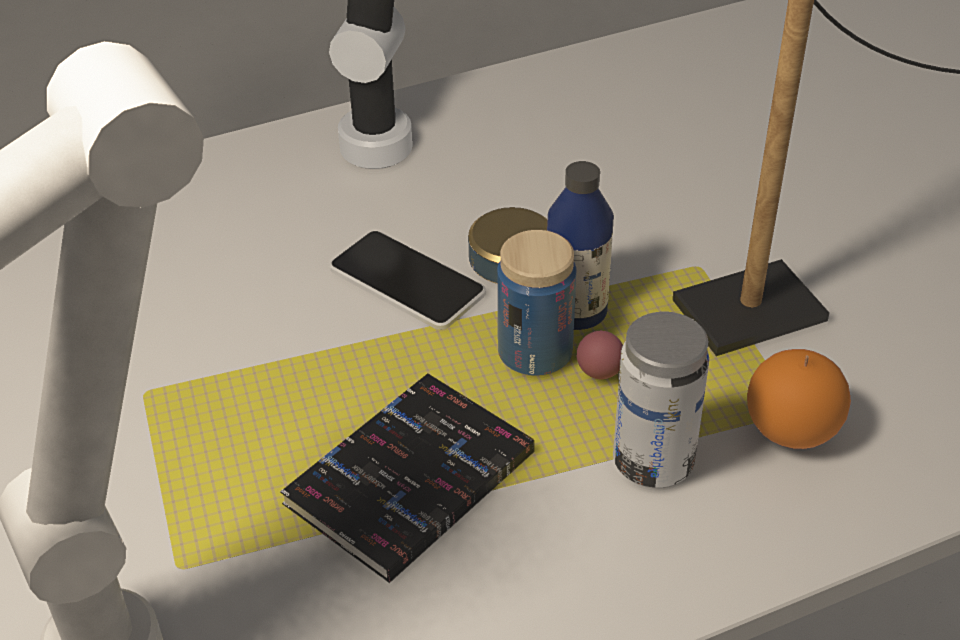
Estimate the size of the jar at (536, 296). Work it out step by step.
True size ≈ 12.9 cm
Edges: (536, 230), (536, 374)
Size in pixels = 374 − 230 = 144 px
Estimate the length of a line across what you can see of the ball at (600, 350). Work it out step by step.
True size ≈ 4.1 cm
Edges: (600, 331), (600, 378)
Size in pixels = 378 − 331 = 47 px
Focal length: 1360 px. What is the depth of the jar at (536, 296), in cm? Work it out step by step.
Distance from the camera = focal length × true size / size in pixels = 1360 × 12.9 / 144 = 121.8 cm
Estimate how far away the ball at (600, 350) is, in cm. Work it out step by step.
Distance from the camera = focal length × true size / size in pixels = 1360 × 4.1 / 47 = 118.6 cm
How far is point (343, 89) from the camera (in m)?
3.119
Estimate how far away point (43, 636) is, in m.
0.973
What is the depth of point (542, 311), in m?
1.147
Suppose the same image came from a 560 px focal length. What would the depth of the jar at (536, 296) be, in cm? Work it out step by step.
Distance from the camera = focal length × true size / size in pixels = 560 × 12.9 / 144 = 50.2 cm
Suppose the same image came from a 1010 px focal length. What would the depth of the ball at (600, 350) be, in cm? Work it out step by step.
Distance from the camera = focal length × true size / size in pixels = 1010 × 4.1 / 47 = 88.1 cm
